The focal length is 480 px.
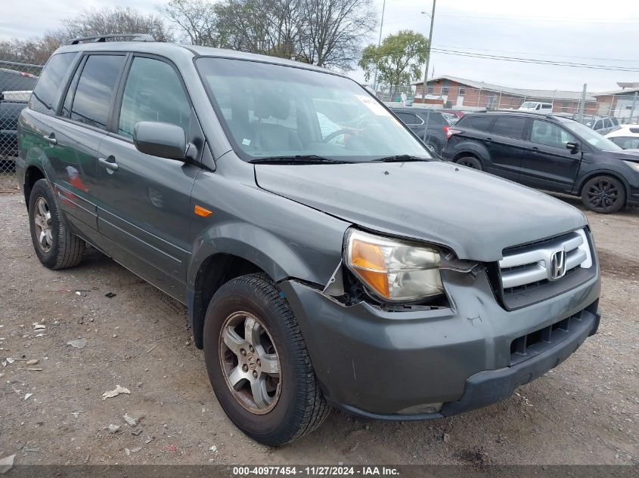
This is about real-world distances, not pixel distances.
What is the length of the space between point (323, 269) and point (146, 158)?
154cm

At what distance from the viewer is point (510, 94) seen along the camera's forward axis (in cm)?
3022

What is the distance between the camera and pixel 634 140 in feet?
41.2

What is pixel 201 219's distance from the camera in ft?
8.02

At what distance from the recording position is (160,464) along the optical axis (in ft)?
7.29

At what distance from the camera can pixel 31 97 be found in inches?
180

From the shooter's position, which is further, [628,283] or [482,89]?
[482,89]

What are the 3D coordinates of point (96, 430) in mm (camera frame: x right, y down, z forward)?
(-1112, 957, 2410)

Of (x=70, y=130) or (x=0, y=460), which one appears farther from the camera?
(x=70, y=130)

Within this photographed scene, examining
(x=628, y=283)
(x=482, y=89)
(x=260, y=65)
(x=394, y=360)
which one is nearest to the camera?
(x=394, y=360)

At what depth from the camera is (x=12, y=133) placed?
802 centimetres

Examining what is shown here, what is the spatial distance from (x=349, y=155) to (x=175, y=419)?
173 cm

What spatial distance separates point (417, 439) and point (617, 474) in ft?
3.07

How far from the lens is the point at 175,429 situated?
2453 millimetres

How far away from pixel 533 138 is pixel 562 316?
26.6 ft

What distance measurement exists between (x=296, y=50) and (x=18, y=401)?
41.0m

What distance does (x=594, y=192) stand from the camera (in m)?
8.67

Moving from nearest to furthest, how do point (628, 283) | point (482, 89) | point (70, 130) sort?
point (70, 130)
point (628, 283)
point (482, 89)

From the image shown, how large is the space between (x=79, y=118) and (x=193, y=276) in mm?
1978

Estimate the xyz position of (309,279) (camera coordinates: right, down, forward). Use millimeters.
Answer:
(-39, 157, 1899)

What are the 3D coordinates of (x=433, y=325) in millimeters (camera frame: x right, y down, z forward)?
(418, 316, 1771)

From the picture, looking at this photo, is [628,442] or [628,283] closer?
[628,442]

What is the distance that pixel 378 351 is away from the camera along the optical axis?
1.75 metres
